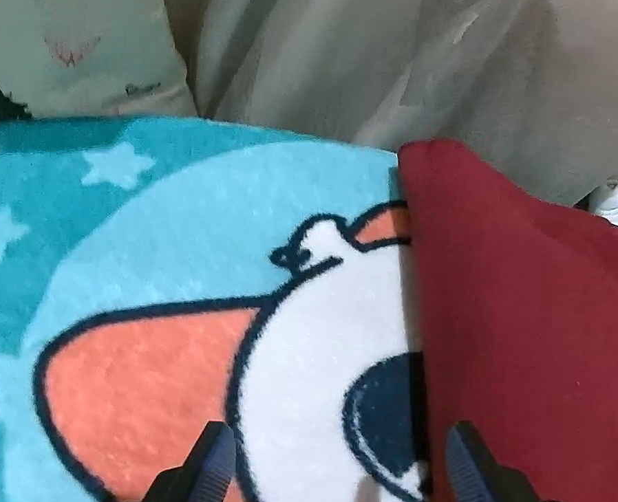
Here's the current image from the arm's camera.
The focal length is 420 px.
Say which is nearer to the lens: the spot at (199, 485) or the spot at (420, 91).
the spot at (199, 485)
Say which is nearer to the lens: the spot at (222, 199) or the spot at (129, 343).
the spot at (129, 343)
Say which is nearer to the lens: the spot at (350, 408) or the spot at (252, 49).
the spot at (350, 408)
Estimate the distance between the camera and the spot at (469, 58). Measure in mm.
305 mm
